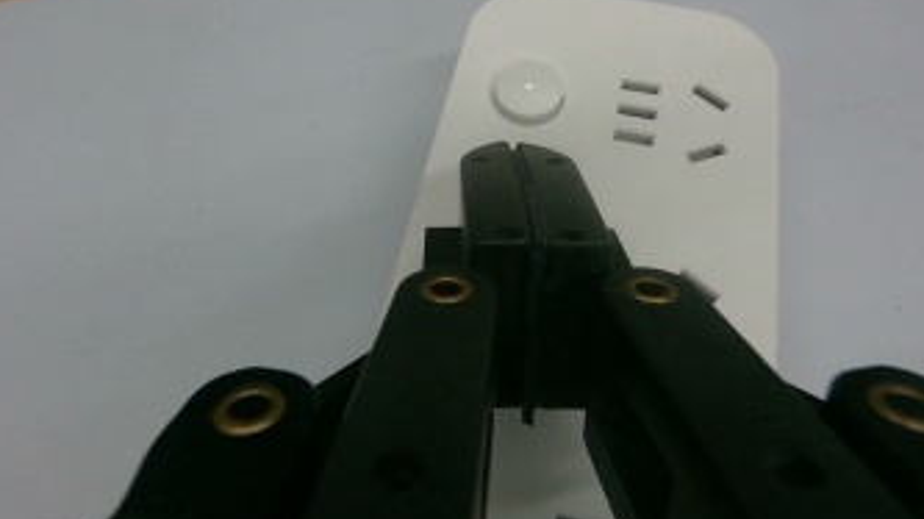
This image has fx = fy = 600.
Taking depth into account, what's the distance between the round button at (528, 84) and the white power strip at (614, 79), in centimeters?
1.9cm.
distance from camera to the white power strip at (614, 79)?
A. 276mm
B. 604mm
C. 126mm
C
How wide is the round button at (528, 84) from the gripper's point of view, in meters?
0.014m.
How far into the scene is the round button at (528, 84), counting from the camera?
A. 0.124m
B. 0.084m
A
